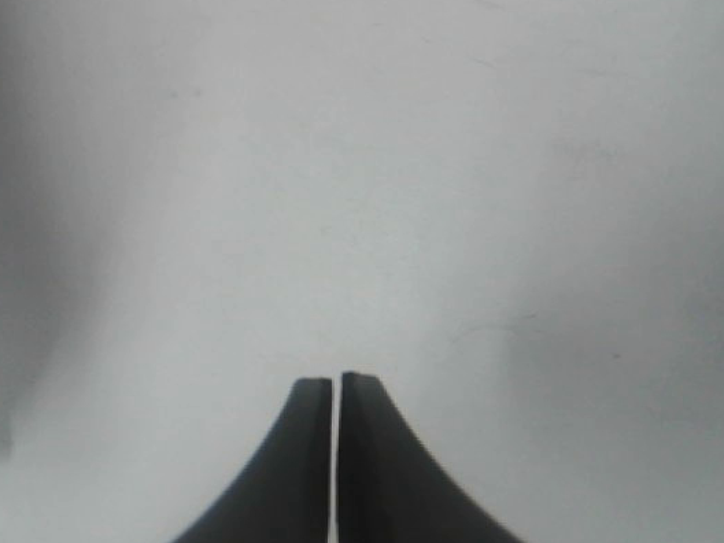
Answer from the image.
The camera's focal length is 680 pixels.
depth order the point at column 632, row 207 vs the point at column 109, row 410 - farther: The point at column 109, row 410.
farther object (the point at column 702, row 351 | the point at column 34, row 387): The point at column 34, row 387.
further back: the point at column 78, row 32 or the point at column 684, row 431: The point at column 78, row 32.
camera range to the point at column 642, row 300: 0.204m.
direct distance the point at column 702, row 351–the point at column 34, row 387: 0.238m.
